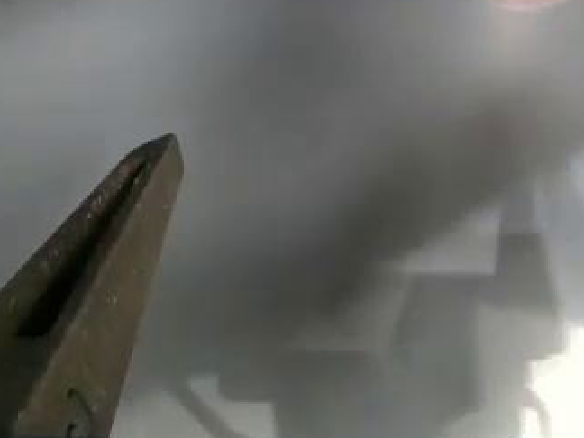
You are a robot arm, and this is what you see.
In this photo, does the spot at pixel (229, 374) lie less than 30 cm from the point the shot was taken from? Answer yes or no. Yes.
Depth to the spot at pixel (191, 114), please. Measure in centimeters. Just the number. 20.5
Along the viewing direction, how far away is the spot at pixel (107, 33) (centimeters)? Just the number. 22.2
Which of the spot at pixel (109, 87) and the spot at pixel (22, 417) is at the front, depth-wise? spot at pixel (22, 417)
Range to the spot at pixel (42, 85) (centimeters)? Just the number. 22.2
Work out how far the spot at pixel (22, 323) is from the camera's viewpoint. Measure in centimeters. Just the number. 8.3
